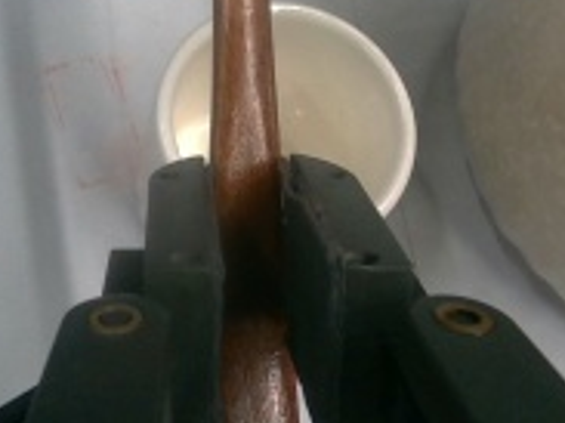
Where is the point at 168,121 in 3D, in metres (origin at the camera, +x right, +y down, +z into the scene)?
(-0.027, -0.021, 0.154)

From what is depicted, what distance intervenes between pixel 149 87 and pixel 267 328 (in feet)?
0.499

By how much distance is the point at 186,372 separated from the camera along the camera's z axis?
7.5 centimetres

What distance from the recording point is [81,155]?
0.214 m

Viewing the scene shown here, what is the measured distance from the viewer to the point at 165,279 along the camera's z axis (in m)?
0.073

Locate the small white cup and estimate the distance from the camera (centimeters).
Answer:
(338, 100), 18.5 centimeters

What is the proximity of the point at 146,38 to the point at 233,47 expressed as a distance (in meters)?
0.144

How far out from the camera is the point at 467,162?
252 mm

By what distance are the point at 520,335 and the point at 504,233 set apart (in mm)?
169

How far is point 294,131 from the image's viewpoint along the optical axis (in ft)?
0.679

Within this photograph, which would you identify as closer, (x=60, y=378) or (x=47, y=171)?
(x=60, y=378)

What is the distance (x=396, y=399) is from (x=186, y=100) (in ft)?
0.344

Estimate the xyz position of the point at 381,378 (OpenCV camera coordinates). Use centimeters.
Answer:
(1.1, 1.8, 7.8)

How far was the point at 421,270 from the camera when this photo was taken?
23.7 cm

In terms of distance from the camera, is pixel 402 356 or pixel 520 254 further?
pixel 520 254

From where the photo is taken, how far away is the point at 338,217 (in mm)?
83

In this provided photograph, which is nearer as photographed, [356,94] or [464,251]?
[356,94]

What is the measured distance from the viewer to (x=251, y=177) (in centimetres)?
9.7
